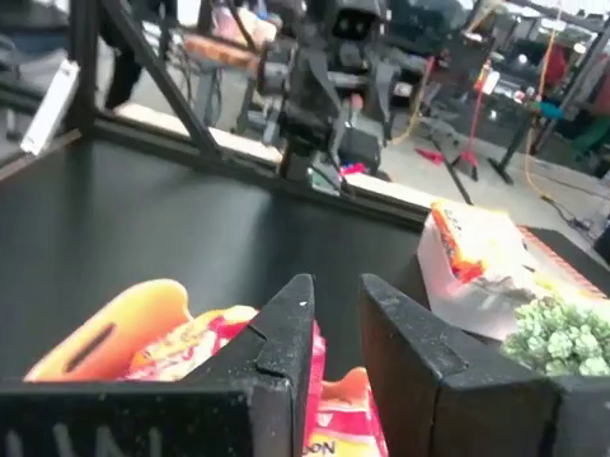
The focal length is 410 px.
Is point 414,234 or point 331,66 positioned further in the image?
point 414,234

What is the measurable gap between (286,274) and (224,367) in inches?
17.24

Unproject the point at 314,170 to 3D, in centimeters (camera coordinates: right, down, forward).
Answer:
(1.6, -9.7, 69.6)

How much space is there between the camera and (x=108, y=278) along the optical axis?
40.8 centimetres

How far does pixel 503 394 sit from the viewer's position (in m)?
0.045

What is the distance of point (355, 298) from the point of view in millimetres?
495

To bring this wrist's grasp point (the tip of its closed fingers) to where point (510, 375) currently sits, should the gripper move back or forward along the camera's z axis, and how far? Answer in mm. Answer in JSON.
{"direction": "back", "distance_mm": 51}

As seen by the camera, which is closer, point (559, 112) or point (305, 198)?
point (305, 198)

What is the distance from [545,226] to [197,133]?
347.9cm

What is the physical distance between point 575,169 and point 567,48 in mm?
1370

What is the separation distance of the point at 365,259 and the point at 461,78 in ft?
11.621

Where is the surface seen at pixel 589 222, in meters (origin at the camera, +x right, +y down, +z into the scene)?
(2.549, -0.051, 3.674)

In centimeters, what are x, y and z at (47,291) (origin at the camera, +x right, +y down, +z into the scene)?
(-23.4, 5.7, 37.3)

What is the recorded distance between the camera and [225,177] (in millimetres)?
668

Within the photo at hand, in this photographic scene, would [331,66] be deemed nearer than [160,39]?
Yes

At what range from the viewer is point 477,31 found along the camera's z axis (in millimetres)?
3705

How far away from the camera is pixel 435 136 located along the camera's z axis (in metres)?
4.571

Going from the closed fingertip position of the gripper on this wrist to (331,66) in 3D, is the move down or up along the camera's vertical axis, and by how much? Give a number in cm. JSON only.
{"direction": "up", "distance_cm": 19.2}

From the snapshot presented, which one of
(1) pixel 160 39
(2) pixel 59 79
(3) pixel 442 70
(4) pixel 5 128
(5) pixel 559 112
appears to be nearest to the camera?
(2) pixel 59 79

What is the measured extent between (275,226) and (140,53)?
31.8 centimetres

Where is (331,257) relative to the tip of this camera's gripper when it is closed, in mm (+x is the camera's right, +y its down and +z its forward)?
(24, 21, 449)

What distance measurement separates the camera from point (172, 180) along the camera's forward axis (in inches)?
24.01

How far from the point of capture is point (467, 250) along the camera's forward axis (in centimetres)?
46.9

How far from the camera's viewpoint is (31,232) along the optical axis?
431 millimetres

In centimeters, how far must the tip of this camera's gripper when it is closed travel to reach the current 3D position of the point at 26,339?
32.7

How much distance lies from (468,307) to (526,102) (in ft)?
13.262

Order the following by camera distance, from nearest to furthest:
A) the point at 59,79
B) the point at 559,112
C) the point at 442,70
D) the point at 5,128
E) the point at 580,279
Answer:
the point at 59,79, the point at 5,128, the point at 580,279, the point at 442,70, the point at 559,112
